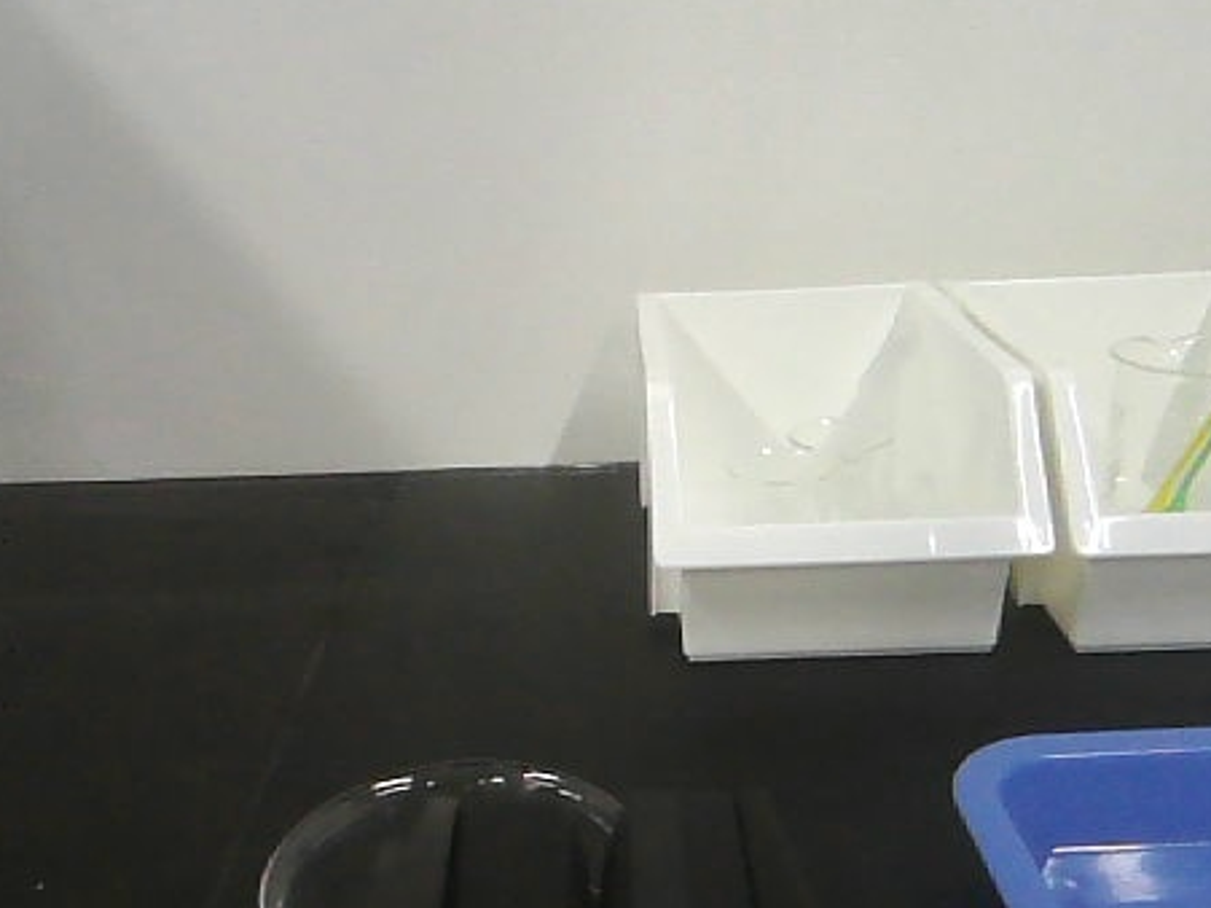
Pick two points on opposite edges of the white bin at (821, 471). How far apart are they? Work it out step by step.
Actual span ≈ 15.3 cm
Edges: (645, 479), (1039, 463)
Span in pixels = √((1039 - 645)² + (479 - 463)²) = 394 px
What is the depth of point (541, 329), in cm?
76.3
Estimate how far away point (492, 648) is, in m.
0.57
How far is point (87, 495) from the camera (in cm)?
77.4
